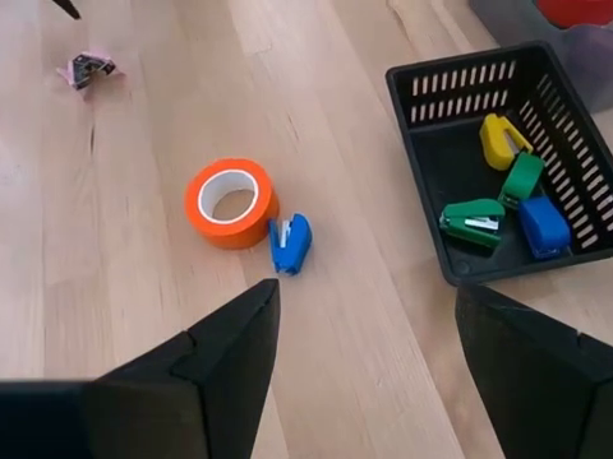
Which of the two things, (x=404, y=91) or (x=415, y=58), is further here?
(x=415, y=58)

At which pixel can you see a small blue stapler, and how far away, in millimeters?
(290,242), 272 millimeters

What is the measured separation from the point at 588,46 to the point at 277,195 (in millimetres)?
222

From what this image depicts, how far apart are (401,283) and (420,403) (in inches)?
2.85

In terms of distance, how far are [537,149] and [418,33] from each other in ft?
0.501

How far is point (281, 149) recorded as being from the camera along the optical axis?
0.325 metres

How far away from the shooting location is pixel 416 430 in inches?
8.99

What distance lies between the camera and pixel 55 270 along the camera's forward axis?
1.014ft

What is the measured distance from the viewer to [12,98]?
39.5 centimetres

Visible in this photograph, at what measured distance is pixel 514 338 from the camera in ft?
0.250

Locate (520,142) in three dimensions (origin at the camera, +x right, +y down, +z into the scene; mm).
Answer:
(147, -60, 275)

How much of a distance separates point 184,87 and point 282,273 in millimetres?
199

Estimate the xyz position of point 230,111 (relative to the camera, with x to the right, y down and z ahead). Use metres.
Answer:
(-0.063, -0.098, 0.350)

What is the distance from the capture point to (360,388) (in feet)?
0.796

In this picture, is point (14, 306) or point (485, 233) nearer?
point (485, 233)

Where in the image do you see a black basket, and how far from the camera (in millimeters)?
(590, 167), 235 millimeters

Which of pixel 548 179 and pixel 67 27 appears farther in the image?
pixel 67 27

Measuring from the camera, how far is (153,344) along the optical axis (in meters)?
0.274

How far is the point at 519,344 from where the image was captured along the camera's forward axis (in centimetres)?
7.4

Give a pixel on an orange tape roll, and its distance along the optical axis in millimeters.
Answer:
(230,202), 310 millimeters
